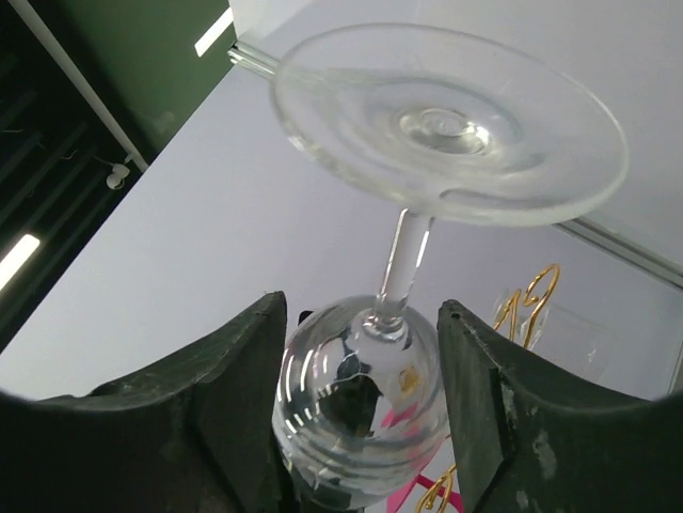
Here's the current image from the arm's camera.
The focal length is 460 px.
Operator: The spot at pixel (65, 245) nearer to the lens than the spot at pixel (96, 430)?
Robot: No
Operator: In this picture, how far from the camera is the spot at pixel (414, 295)?
Robot: About 77.9cm
Operator: If I drew a straight line from the spot at pixel (65, 245) to the spot at pixel (542, 414), how long would it be?
Robot: About 233.1cm
Operator: how far is it the spot at pixel (414, 295) to the spot at pixel (132, 288)
Robot: About 45.7cm
Operator: How far is the spot at pixel (651, 62) from me, looking through this camera?
Robot: About 50.7cm
